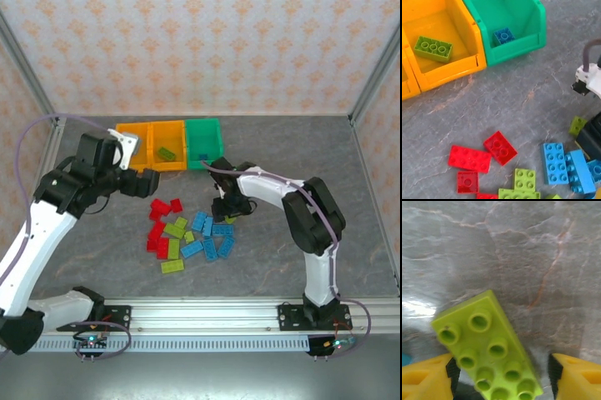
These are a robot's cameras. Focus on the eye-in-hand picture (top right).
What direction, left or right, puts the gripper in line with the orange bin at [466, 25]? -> left
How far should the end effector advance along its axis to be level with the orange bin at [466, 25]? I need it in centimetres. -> 34.7
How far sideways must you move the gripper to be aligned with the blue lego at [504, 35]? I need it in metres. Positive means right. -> 0.049
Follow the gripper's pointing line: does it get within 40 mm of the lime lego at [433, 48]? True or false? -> false
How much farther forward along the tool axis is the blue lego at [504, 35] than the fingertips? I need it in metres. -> 0.387
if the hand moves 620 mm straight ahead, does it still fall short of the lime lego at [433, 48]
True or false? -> false
